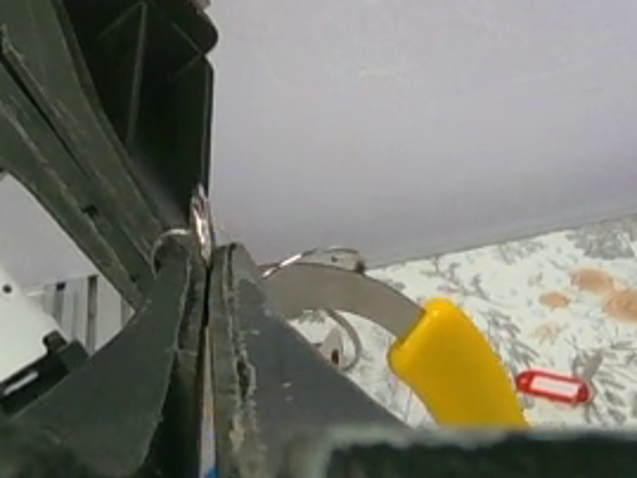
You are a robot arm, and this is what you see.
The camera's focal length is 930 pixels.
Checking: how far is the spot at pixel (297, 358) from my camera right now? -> 98 millimeters
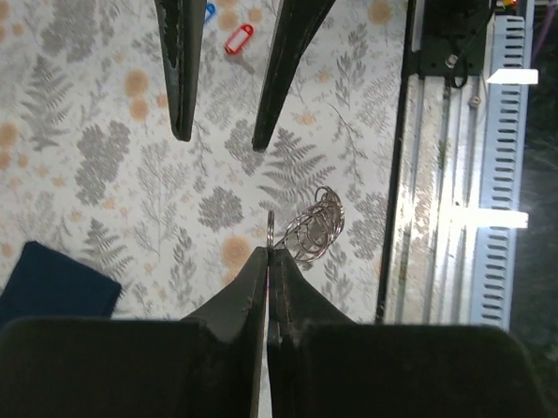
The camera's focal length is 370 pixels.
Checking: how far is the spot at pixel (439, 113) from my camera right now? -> 430 millimeters
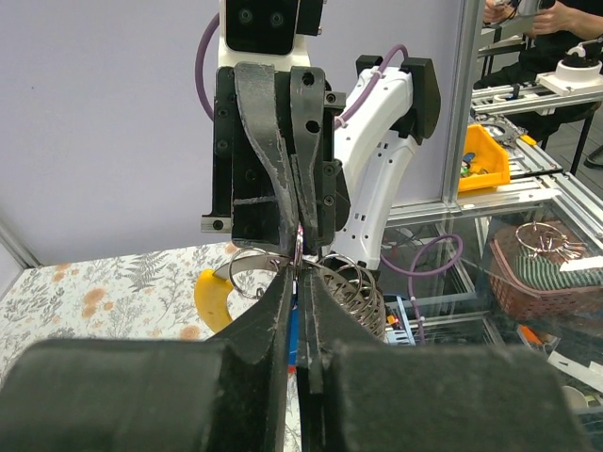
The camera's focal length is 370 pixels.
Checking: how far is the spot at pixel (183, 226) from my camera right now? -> 865 millimeters
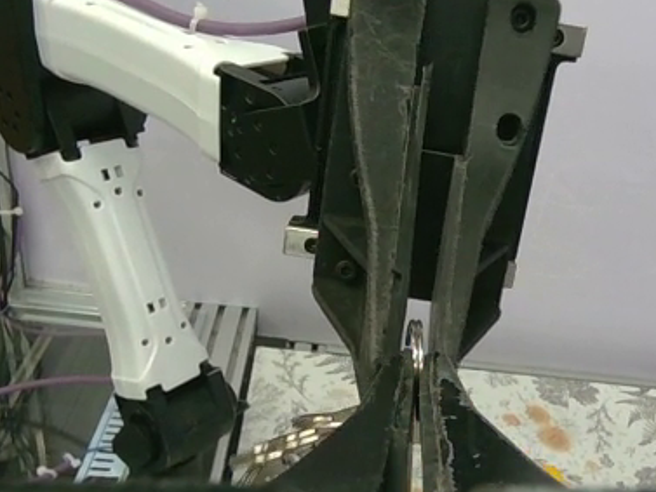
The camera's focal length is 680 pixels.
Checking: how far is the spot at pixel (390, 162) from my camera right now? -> 182 millimeters
